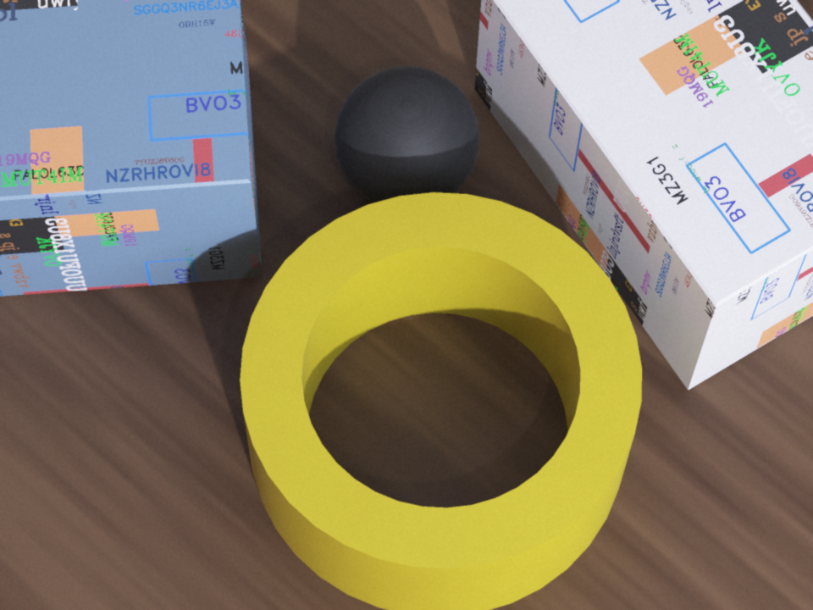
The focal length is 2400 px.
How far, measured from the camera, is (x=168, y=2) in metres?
0.675

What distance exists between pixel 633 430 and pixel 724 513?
2.27 inches

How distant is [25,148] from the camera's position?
657 mm

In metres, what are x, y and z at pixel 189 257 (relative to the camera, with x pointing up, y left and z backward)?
(0.014, 0.063, -0.697)

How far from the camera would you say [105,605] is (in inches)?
26.61

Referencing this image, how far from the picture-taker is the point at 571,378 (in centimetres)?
67.6

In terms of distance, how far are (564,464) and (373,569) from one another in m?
0.058

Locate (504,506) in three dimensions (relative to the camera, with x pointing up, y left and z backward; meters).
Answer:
(-0.054, -0.026, -0.638)

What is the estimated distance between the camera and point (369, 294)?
26.92 inches

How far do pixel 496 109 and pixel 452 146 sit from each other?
0.136 ft

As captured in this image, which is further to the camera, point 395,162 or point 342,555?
point 395,162

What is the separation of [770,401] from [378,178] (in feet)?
0.433

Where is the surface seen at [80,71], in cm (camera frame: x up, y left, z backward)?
(6.5, 9.1, -66.6)

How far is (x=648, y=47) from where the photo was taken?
0.673 metres

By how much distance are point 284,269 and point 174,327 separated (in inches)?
2.33

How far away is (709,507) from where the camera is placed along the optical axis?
68.9cm

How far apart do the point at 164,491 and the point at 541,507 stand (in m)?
0.117

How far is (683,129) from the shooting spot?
0.663 m

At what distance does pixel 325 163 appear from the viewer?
0.730 m

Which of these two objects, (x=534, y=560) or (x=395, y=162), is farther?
(x=395, y=162)
